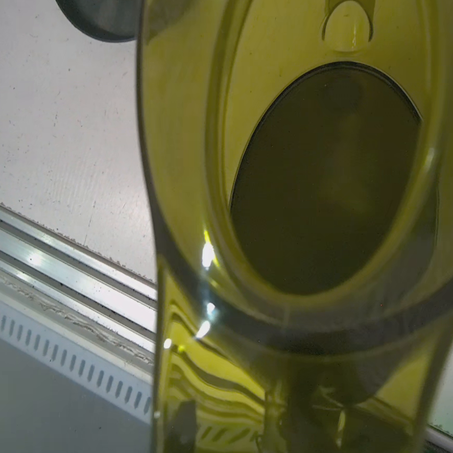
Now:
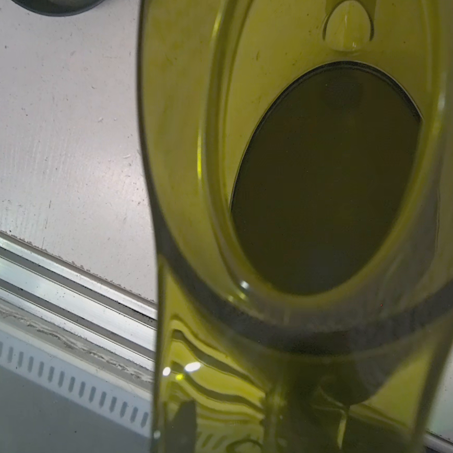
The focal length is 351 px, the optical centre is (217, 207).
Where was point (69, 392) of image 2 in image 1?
[97, 386]
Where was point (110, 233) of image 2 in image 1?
[146, 231]
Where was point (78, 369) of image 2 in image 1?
[107, 362]
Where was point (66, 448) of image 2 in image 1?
[90, 445]
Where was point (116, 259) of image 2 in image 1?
[150, 255]
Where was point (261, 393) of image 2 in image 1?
moved
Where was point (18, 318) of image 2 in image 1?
[57, 311]
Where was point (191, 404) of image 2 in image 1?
on the gripper
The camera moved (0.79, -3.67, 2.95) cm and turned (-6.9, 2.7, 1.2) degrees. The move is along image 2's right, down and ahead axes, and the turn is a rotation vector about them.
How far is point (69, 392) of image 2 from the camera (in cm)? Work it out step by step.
In image 1: (97, 386)
Lens distortion: small, but non-square pixels can throw off triangulation
Estimated depth ≈ 33.1 cm
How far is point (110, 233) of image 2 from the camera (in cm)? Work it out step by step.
In image 1: (146, 231)
Lens distortion: small
Corrected for the turn = (146, 231) rotated by (6.9, -2.7, -1.2) degrees = (129, 190)
Shift in y = 190 - 233 = -43 px
Pixels from centre = 190 - 207 = -17 px
Depth = (focal length × move down - pixels from centre × move ahead) / shift = (351 × (-3.67) - (-17) × 2.95) / (-43) = (-1288.17 - (-50.15)) / (-43) = -1238.02 / (-43) = 28.8 cm
